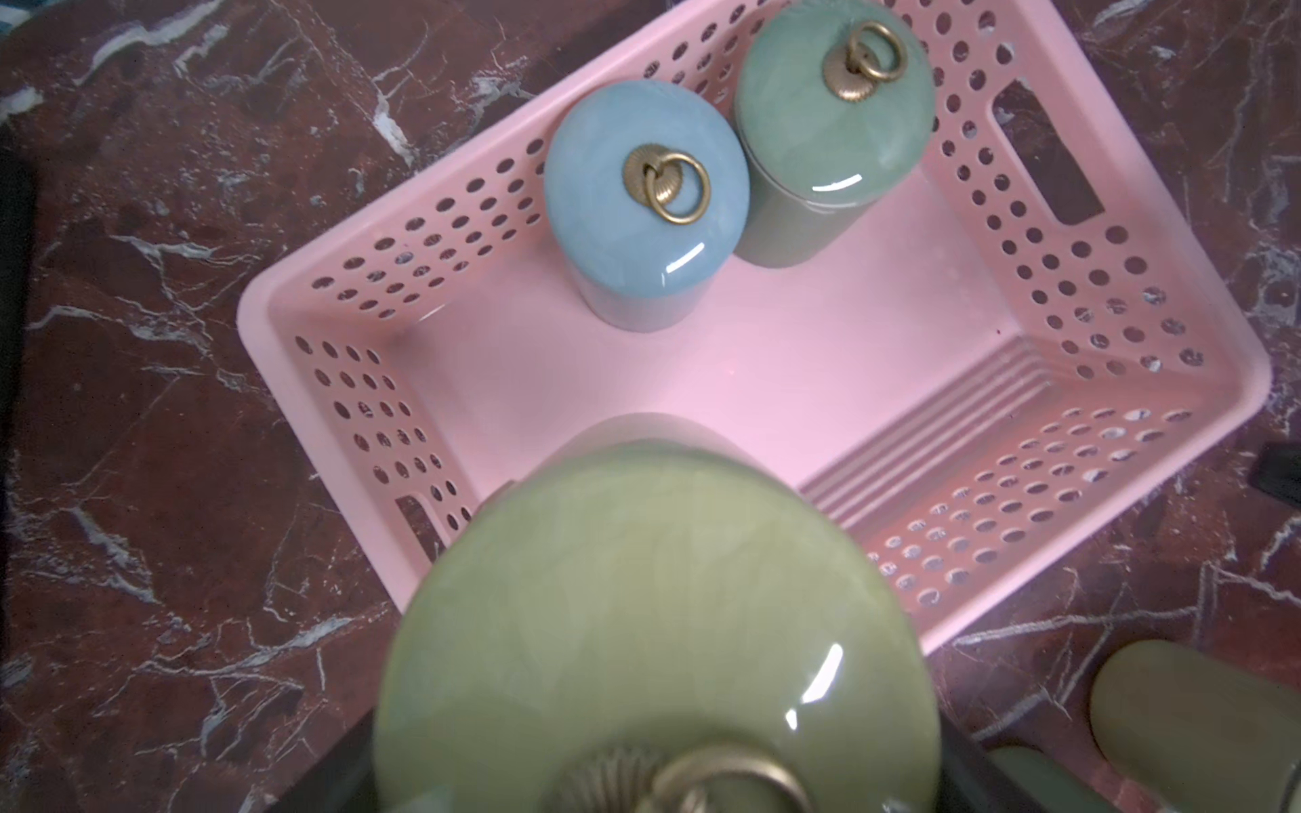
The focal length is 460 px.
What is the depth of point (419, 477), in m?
0.211
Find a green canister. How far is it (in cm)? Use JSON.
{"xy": [833, 111], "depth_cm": 17.1}
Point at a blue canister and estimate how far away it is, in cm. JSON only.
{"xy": [648, 176], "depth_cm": 16.2}
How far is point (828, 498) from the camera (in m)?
0.260
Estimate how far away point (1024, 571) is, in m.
0.179
